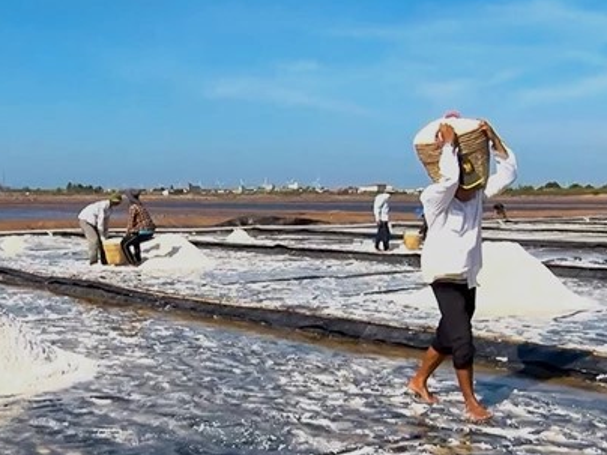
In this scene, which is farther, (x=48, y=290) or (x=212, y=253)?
(x=212, y=253)

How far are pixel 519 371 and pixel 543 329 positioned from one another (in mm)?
1287

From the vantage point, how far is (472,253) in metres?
4.20

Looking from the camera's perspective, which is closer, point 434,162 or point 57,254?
point 434,162

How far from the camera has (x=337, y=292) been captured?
929 cm

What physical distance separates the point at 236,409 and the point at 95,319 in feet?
10.8

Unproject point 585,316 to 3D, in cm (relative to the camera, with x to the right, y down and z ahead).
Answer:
(208, 65, 758)

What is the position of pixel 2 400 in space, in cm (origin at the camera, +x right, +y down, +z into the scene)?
(-142, 82, 459)

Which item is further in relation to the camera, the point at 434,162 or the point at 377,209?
the point at 377,209

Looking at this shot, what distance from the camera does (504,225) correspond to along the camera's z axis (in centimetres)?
2368

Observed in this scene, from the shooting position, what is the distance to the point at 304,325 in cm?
698

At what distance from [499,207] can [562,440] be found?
23.5 m

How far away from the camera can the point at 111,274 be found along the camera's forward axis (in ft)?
34.9

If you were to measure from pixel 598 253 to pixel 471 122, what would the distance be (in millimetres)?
11271

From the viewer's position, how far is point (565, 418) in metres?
4.48

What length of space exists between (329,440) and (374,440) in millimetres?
177

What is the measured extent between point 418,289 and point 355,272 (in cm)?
204

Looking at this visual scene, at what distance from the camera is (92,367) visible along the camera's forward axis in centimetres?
540

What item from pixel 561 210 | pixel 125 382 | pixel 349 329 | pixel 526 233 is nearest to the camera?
pixel 125 382

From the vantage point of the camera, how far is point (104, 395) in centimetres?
479

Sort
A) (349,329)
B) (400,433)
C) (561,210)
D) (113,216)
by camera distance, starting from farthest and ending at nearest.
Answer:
(561,210) > (113,216) > (349,329) > (400,433)

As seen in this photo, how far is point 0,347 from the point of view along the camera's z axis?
4965 mm

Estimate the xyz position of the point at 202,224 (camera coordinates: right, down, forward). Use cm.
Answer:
(-291, -8, 2825)
